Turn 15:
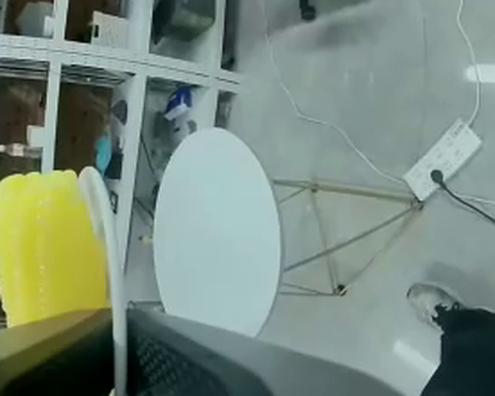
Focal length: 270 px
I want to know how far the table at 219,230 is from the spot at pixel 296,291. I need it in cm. 71.2
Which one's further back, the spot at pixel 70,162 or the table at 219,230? spot at pixel 70,162
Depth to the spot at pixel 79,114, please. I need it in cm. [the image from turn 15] 144.6
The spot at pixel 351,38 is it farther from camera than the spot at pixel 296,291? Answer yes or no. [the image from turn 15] No.
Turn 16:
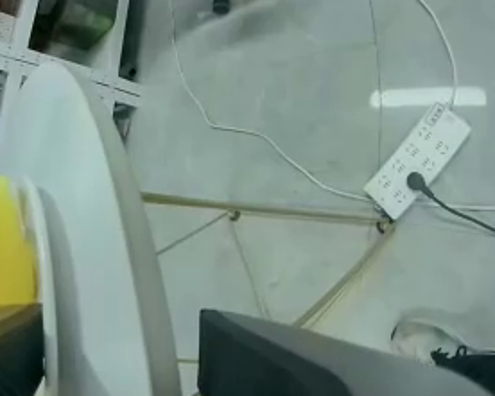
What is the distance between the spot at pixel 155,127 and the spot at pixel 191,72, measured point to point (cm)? 26.0
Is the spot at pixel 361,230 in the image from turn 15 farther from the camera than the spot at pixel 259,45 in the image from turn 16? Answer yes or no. Yes.
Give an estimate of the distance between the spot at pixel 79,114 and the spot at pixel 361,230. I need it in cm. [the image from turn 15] 162.3
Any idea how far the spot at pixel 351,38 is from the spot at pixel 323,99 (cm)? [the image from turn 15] 23.6
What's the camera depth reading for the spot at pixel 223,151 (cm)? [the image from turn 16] 81.8
